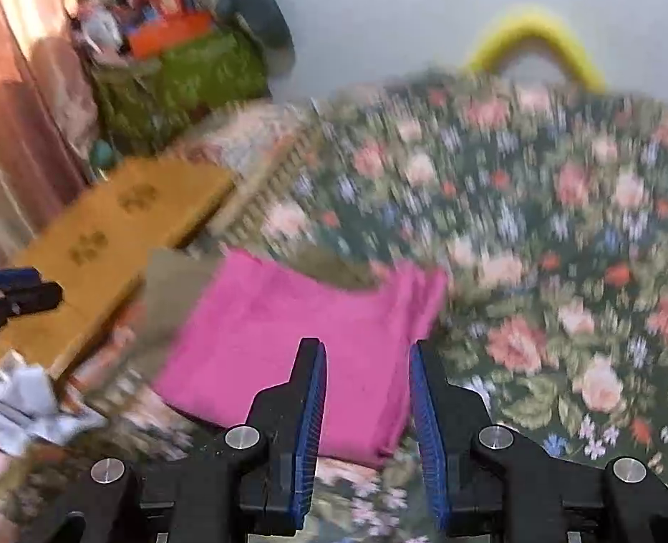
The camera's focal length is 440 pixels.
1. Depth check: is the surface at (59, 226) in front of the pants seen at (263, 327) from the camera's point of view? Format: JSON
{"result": false}
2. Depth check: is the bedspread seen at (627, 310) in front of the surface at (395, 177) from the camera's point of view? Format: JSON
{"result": true}
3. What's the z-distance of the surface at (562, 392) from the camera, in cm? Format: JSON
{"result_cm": 27.3}
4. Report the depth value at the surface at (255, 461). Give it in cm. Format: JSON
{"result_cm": 7.6}
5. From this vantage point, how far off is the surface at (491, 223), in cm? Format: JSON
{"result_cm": 49.1}
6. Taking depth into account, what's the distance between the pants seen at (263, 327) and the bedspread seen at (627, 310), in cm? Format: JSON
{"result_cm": 33.4}
